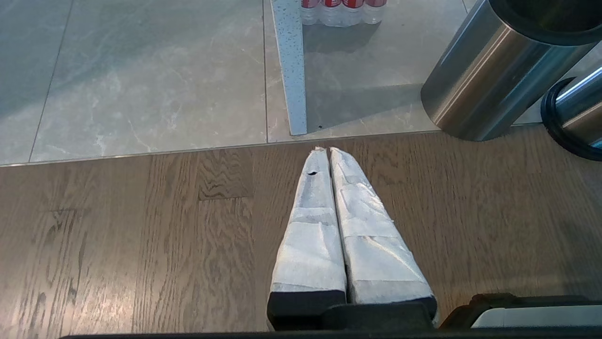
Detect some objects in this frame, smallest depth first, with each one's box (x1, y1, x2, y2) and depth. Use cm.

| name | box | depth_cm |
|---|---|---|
| metal trash can | [421, 0, 602, 141] | 53.8 |
| metal trash can | [541, 64, 602, 161] | 71.7 |

